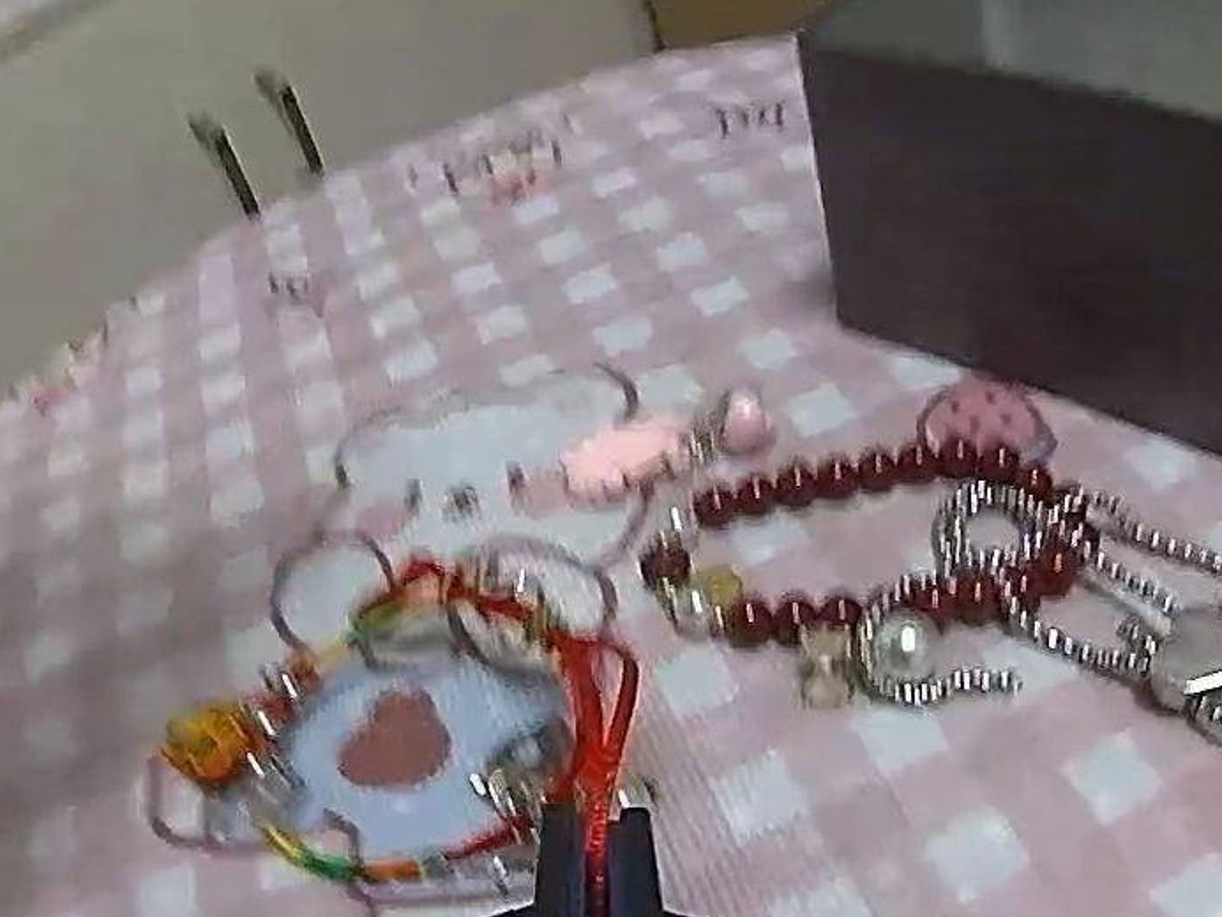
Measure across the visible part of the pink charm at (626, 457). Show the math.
Real size ≈ 2.6 cm
Endpoints: (567, 487), (685, 428)
Size in pixels = √((685 - 567)² + (487 - 428)²) = 132 px
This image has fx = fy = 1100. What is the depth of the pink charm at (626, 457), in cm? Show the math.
Distance = focal length · real size / size in pixels = 1100 · 2.6 / 132 = 21.7 cm
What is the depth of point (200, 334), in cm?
29.5
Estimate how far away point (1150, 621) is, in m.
0.159
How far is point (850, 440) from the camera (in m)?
0.203
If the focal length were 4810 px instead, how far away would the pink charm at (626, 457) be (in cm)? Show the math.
Distance = focal length · real size / size in pixels = 4810 · 2.6 / 132 = 94.7 cm
